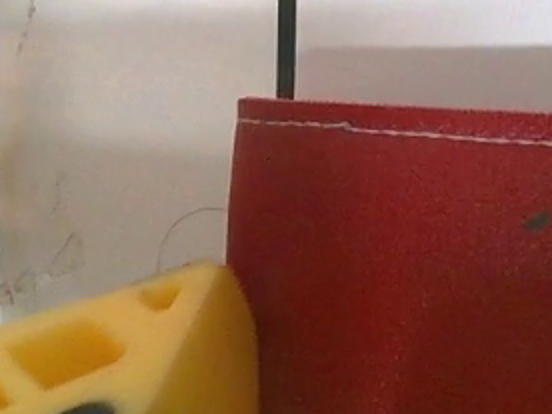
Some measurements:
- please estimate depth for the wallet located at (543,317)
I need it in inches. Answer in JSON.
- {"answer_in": 3}
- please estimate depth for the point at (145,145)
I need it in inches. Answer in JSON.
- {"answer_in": 6}
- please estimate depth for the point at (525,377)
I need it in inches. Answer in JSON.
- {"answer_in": 3}
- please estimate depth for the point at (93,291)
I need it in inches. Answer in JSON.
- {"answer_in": 7}
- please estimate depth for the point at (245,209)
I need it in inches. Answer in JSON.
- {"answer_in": 4}
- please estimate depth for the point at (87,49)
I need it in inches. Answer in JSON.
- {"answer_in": 6}
